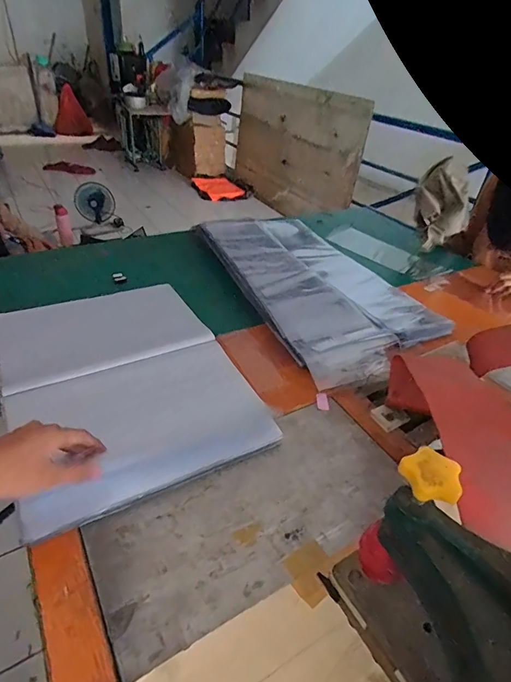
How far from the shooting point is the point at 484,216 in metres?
1.119

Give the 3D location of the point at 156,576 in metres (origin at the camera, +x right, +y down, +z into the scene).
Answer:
(-0.103, 0.245, 0.425)

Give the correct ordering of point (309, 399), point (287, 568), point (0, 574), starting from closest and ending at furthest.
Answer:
point (287, 568)
point (309, 399)
point (0, 574)

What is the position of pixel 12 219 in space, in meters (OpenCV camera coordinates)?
(-1.219, -0.609, 2.041)

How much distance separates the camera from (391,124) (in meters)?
2.473

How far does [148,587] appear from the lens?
415 mm

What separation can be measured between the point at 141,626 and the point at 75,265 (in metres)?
0.835

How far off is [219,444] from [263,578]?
173 millimetres

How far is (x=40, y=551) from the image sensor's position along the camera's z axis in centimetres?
43.4

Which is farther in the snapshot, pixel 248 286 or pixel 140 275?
pixel 140 275

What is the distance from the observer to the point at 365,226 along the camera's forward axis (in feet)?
3.912

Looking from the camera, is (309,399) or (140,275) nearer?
(309,399)

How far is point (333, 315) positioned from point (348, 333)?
5.0cm

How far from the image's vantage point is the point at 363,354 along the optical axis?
0.683m

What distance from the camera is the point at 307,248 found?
1067mm

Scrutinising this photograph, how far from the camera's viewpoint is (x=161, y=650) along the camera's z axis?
14.65 inches

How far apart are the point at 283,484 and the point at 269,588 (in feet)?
0.414

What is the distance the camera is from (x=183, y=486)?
504mm

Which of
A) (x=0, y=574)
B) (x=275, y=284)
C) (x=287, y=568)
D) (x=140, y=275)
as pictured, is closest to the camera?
(x=287, y=568)

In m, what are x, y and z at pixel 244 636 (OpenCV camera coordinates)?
(-0.011, 0.279, 0.384)

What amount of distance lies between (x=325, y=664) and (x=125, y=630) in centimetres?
18.7

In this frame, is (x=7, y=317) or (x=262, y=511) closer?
(x=262, y=511)

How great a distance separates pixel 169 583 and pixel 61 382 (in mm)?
330
